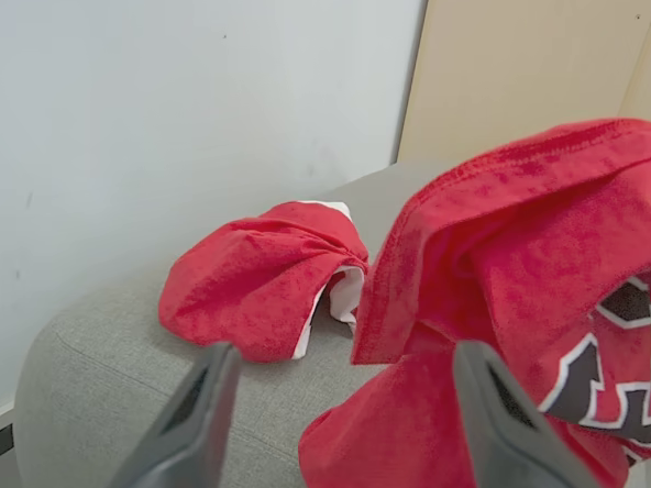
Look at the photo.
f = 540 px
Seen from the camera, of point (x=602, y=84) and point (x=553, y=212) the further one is point (x=602, y=84).
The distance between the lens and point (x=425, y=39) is 157 centimeters.
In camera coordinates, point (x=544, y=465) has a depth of 7 centimeters.
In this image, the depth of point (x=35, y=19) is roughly 63 centimeters.
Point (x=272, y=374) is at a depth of 42 centimeters.
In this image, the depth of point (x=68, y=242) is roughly 75 centimeters.
